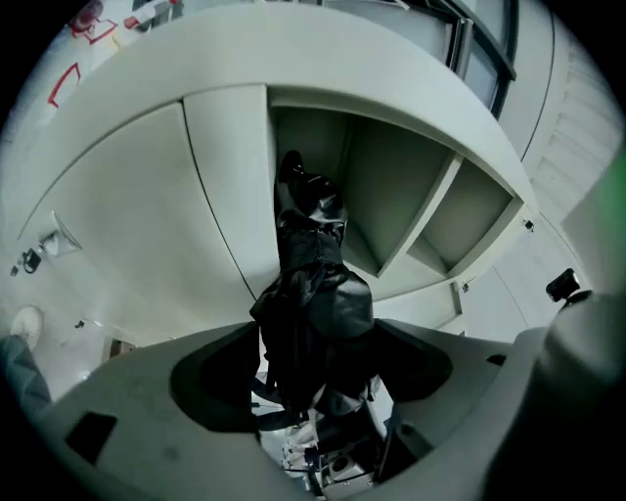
Q1. distance the point at [198, 215] and the locker seen at [391, 196]
(in inches)
A1. 10.6 in

Q2. Do you think the point at [354, 164] or the point at [362, 135] is closer to the camera?
A2. the point at [362, 135]

